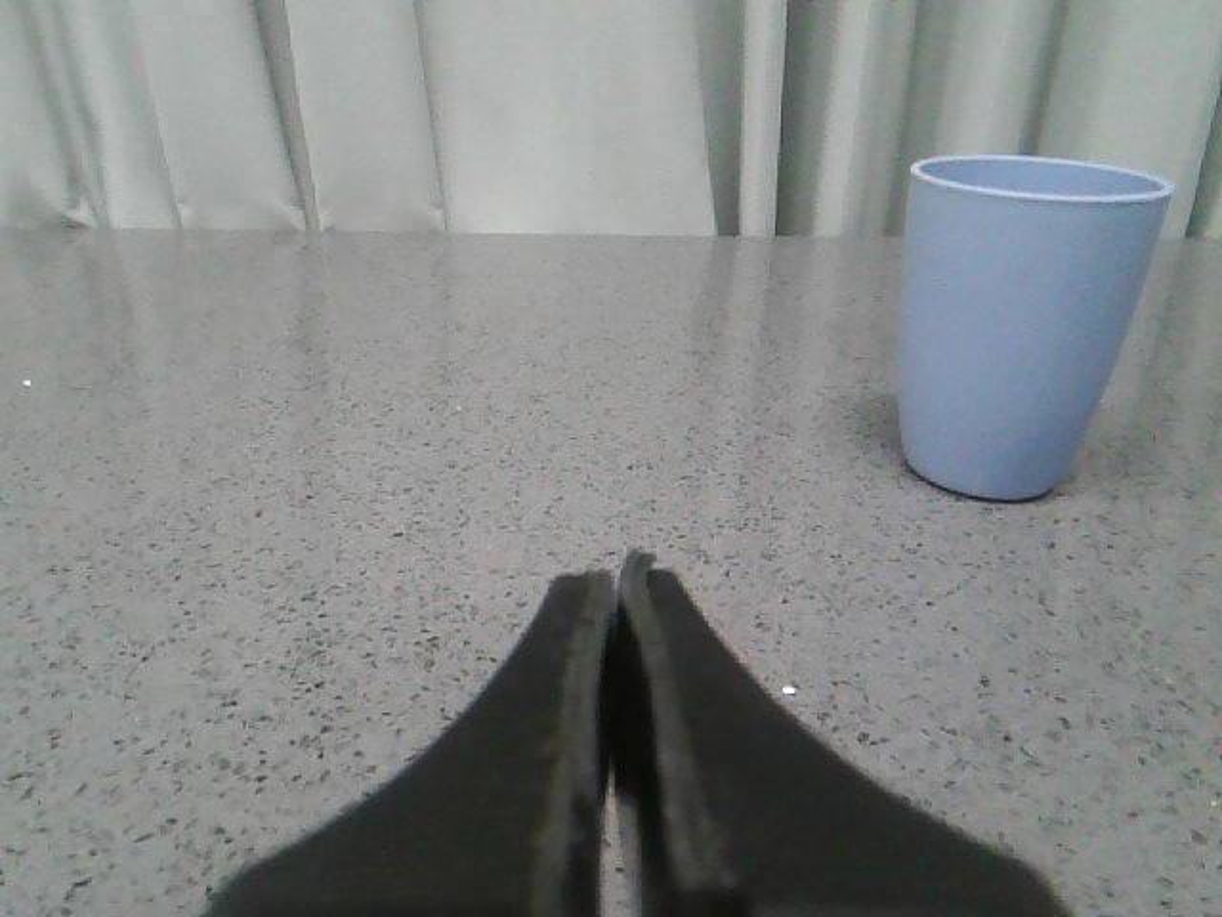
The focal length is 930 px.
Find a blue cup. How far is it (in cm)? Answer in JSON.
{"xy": [1026, 321], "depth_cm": 28.6}
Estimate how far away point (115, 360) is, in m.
0.43
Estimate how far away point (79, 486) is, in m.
0.32
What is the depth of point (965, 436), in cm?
31.4
